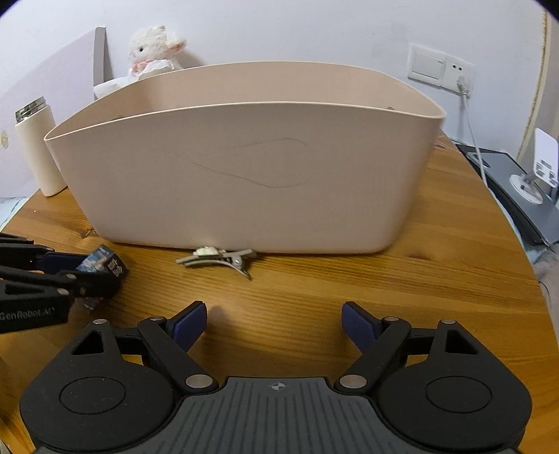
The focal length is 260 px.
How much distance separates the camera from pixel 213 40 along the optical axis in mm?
458

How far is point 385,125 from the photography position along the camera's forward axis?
0.359ft

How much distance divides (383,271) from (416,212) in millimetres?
94

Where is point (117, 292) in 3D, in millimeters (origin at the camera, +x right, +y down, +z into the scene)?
(-123, 37, 172)

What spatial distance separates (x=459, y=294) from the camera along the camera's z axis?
0.17m

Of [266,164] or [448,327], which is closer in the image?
[448,327]

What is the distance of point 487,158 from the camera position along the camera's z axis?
0.42 m

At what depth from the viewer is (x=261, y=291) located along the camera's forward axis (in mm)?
178

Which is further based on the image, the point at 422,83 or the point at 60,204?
the point at 422,83

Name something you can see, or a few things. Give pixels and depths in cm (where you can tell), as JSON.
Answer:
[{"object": "silver hair clip", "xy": [220, 258], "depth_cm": 18.3}, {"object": "phone stand", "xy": [524, 182]}, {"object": "white bottle", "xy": [38, 147]}]

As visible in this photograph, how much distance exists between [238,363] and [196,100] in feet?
0.97

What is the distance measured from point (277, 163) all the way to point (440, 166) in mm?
307

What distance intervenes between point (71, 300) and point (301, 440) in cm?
14.1

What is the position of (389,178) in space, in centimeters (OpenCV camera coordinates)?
(6.3, -3.7, 13.5)

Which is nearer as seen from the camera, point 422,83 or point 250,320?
point 250,320

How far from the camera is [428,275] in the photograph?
0.598 ft

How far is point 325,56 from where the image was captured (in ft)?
1.50

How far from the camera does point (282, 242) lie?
0.18 metres
